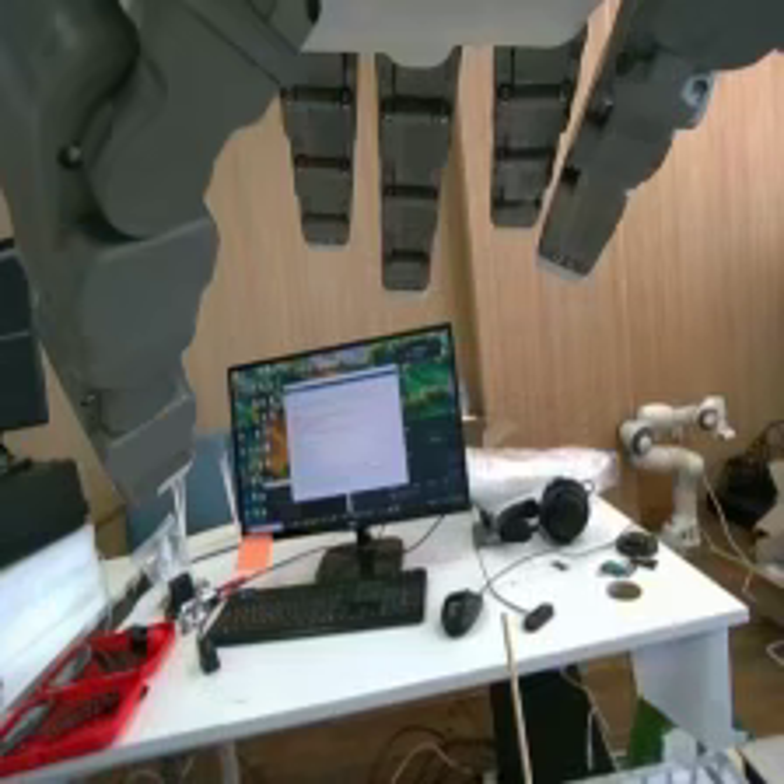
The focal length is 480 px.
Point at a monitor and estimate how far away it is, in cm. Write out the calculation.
Location: (355, 435)
Endpoints: (234, 465), (464, 442)
Span in the image = sqrt((464 - 234)**2 + (465 - 442)**2) = 231 px
Actual span ~ 54.3 cm
Distance = focal length * actual span / span in the image = 480 * 54.3 / 231 = 112.8 cm
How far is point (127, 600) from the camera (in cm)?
123.5
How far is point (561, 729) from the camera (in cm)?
105.6
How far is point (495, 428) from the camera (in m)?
2.426
